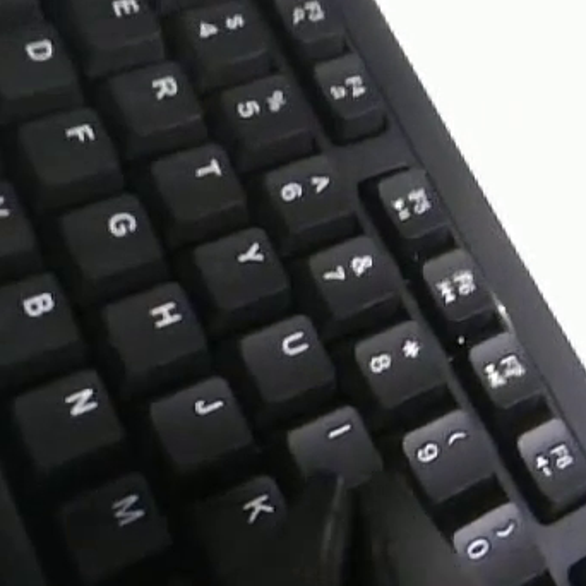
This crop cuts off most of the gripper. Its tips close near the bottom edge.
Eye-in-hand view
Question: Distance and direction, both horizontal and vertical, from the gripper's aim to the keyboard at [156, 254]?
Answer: 3.5 centimeters left, 3.4 centimeters up

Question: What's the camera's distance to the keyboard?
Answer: Roughly 15.4 centimeters

